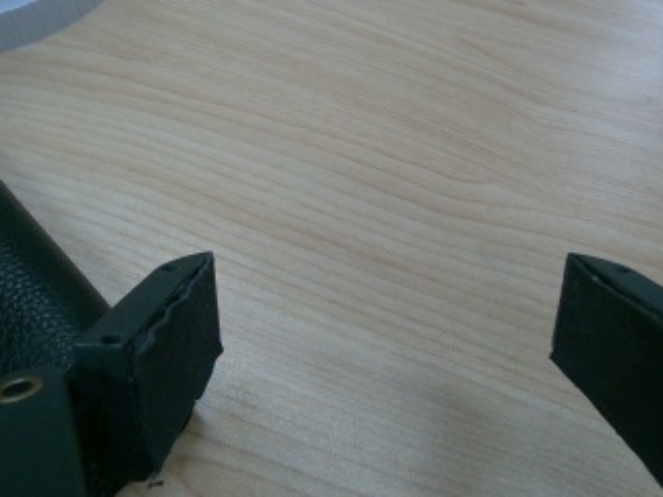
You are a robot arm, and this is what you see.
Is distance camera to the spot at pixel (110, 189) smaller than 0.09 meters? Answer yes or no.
No
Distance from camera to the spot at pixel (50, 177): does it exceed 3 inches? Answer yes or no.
Yes
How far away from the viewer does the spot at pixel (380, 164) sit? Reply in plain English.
Looking through the camera, the spot at pixel (380, 164) is about 174 millimeters away.
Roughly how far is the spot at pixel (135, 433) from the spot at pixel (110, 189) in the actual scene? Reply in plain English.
Taking depth into account, the spot at pixel (135, 433) and the spot at pixel (110, 189) are 117 millimeters apart.
